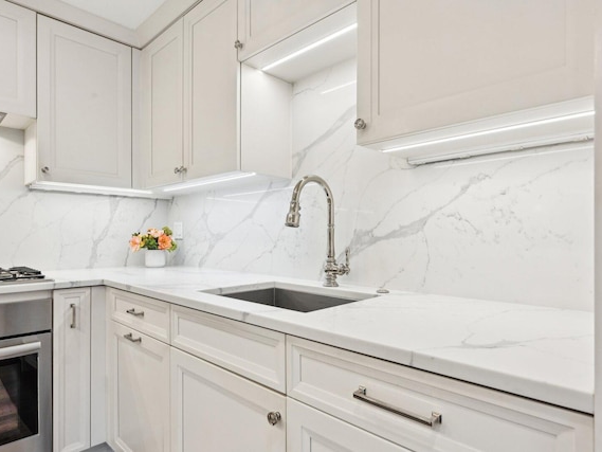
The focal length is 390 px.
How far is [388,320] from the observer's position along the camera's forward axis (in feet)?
3.25

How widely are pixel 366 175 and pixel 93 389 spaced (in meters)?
1.64

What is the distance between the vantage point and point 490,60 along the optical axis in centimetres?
93

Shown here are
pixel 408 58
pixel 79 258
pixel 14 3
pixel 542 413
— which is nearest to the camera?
pixel 542 413

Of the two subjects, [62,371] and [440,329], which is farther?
[62,371]

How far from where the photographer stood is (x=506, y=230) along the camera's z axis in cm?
122

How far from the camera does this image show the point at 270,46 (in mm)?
1544

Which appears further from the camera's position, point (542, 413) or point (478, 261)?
point (478, 261)

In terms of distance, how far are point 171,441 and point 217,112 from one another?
4.50 ft

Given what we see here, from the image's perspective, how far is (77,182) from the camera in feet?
7.17

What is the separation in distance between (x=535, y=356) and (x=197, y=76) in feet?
6.06

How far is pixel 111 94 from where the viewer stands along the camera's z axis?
2331mm

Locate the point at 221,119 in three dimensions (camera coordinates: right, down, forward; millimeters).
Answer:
(-360, -486, 1797)

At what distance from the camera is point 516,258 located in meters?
1.20

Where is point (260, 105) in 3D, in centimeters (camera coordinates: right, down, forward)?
(-18, -55, 181)

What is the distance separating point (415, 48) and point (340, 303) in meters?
0.94

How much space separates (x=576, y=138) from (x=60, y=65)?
7.87 feet

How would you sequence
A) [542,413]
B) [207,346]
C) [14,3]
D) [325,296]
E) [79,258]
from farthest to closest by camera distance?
1. [79,258]
2. [14,3]
3. [325,296]
4. [207,346]
5. [542,413]

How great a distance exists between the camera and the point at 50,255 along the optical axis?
91.5 inches

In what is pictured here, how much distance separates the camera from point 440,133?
108 cm

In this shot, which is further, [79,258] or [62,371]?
[79,258]

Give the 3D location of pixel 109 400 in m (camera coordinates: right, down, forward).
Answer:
(-0.93, 0.85, 1.93)

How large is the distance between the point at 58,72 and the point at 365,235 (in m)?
1.86
